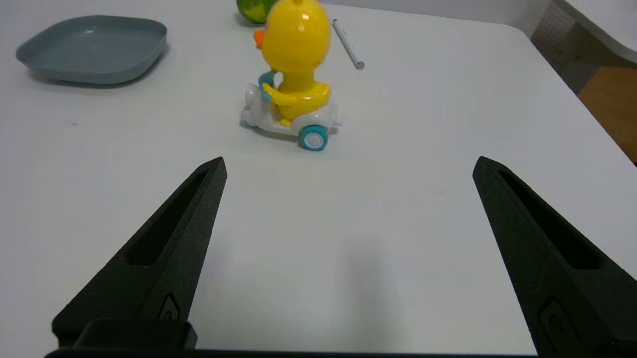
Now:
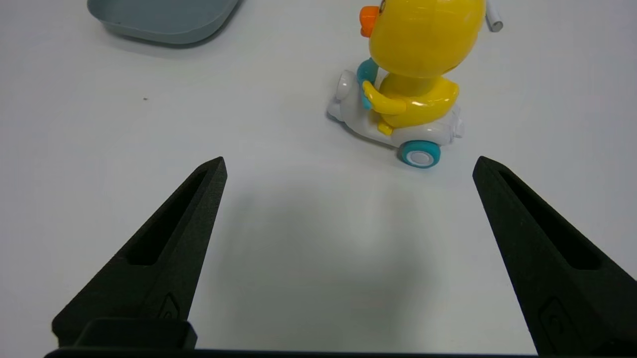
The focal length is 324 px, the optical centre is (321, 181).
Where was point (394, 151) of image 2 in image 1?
[296, 142]
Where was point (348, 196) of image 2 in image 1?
[263, 174]
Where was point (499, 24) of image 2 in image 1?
[361, 63]
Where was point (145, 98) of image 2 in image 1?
[75, 124]
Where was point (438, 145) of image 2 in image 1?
[324, 127]
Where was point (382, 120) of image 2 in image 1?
[282, 116]
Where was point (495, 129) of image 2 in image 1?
[368, 123]
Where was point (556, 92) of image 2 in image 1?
[405, 100]
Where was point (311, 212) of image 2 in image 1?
[234, 188]
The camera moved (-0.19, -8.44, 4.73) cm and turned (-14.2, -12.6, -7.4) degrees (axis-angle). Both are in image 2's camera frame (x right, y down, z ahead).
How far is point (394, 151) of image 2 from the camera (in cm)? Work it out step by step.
Match in image 1: (296, 142)
Lens distortion: small
Corrected for the turn = (296, 142) rotated by (14.2, 12.6, 7.4) degrees = (380, 57)
Shift in y = 57 - 151 = -94 px
Pixels from centre = 57 - 181 = -124 px
Depth = (focal length * move down - pixels from centre * move ahead) / shift = (324 * (-8.44) - (-124) * 4.73) / (-94) = (-2734.56 - (-586.52)) / (-94) = -2148.04 / (-94) = 22.9 cm
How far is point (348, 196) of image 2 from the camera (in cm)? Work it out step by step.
Match in image 1: (263, 174)
Lens distortion: small
Corrected for the turn = (263, 174) rotated by (14.2, 12.6, 7.4) degrees = (341, 89)
Shift in y = 89 - 196 = -107 px
Pixels from centre = 89 - 181 = -92 px
Depth = (focal length * move down - pixels from centre * move ahead) / shift = (324 * (-8.44) - (-92) * 4.73) / (-107) = (-2734.56 - (-435.16)) / (-107) = -2299.4 / (-107) = 21.5 cm
